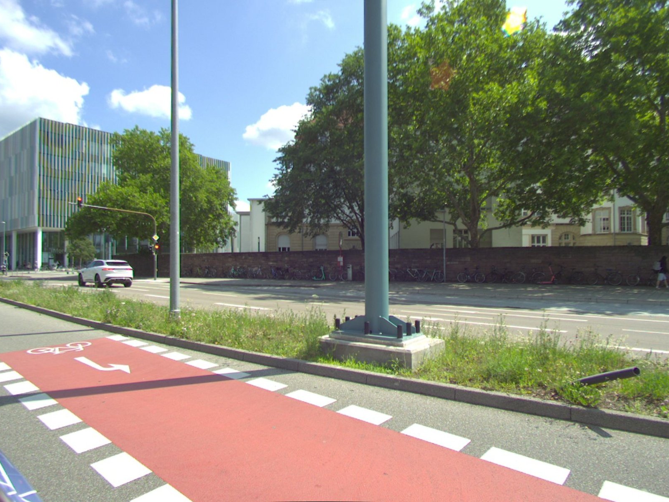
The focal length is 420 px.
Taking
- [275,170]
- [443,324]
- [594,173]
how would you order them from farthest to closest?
[275,170]
[594,173]
[443,324]

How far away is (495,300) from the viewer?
61.4ft

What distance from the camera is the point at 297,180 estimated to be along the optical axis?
29.5 m

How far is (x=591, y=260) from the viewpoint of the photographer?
79.4 feet

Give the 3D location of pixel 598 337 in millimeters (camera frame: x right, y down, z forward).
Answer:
(5247, 1670, 8448)

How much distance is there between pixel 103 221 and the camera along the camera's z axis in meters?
39.2

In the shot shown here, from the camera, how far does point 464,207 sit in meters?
34.1

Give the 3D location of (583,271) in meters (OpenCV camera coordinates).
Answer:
(14.31, 1.15, 24.35)

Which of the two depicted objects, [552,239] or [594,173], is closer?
[594,173]

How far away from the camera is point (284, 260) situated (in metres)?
34.2

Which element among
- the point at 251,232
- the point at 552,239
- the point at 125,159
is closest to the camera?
the point at 125,159

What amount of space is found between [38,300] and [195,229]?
128 ft

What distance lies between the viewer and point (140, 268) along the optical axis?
45.1 metres

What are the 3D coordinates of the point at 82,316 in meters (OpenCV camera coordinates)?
(-5.71, 1.43, 9.32)

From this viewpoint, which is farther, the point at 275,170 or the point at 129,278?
the point at 275,170

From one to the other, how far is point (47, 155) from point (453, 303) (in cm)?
8626

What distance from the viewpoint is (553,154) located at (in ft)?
63.5

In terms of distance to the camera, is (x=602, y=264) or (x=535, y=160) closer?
(x=535, y=160)

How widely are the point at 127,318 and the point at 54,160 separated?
87.8m

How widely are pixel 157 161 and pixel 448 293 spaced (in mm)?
38741

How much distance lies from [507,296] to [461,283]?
24.4 feet

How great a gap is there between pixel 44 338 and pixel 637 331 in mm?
12353

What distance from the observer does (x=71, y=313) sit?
32.7ft
